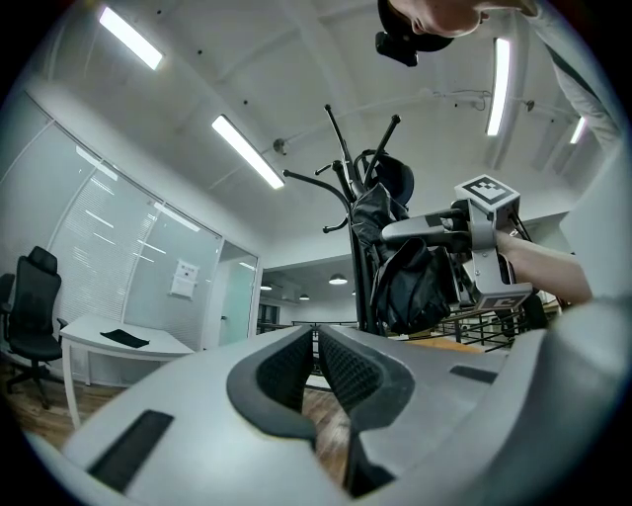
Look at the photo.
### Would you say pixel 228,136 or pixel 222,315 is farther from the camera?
pixel 222,315

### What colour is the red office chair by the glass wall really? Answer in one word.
Black

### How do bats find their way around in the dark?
Many bats use echolocation, making high-pitched sounds and listening for the echoes.

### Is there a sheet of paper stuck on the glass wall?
Yes, there is.

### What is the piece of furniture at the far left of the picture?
It is an office chair with wheels.

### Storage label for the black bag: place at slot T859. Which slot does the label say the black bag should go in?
Slot T859

